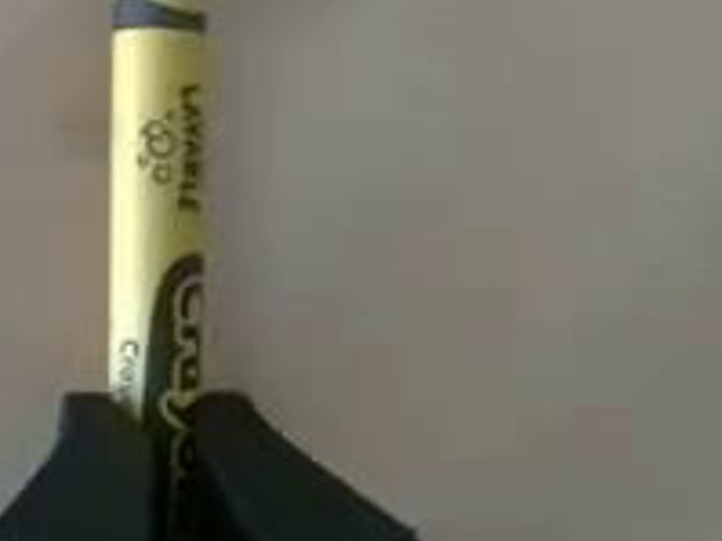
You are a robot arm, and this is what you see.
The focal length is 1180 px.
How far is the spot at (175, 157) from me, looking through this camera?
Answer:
Approximately 103mm.
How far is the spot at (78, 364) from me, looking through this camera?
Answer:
Approximately 111mm.
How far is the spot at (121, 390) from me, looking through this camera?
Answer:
Approximately 102mm.
